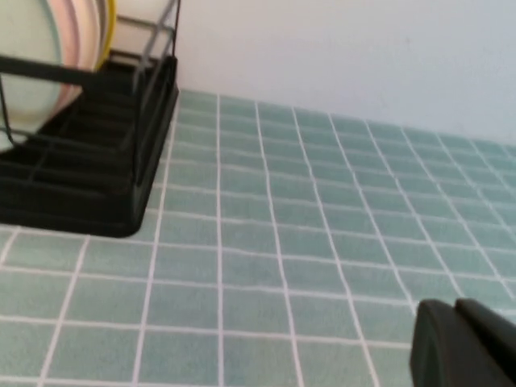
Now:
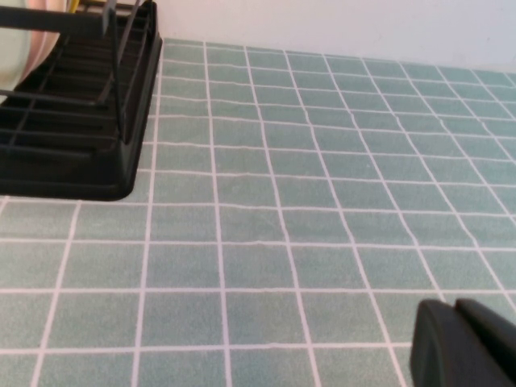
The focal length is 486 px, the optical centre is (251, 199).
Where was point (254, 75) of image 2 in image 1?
[263, 129]
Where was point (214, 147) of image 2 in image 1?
[221, 193]
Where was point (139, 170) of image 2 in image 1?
[148, 210]
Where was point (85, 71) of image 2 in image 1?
[104, 115]
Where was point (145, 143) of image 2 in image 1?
[155, 184]
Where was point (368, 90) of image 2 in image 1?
[370, 151]
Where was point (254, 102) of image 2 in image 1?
[261, 154]
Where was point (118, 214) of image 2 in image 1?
[124, 252]
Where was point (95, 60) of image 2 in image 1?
[114, 105]
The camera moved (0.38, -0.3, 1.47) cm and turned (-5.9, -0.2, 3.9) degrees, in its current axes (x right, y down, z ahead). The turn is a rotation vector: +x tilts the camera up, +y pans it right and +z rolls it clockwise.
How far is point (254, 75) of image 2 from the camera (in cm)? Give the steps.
Same point in image 1: (263, 129)
Lens distortion: small
Corrected for the turn = (263, 129) rotated by (5.9, 0.2, -3.9) degrees = (258, 76)
Parallax in x = 258 − 254 = 4 px, too small to triangulate
Depth by eye ≈ 49.1 cm
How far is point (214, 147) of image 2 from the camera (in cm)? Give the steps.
Same point in image 1: (221, 193)
Lens distortion: small
Corrected for the turn = (221, 193) rotated by (5.9, 0.2, -3.9) degrees = (220, 145)
Parallax in x = 220 − 214 = 6 px, too small to triangulate
Depth by eye ≈ 39.3 cm
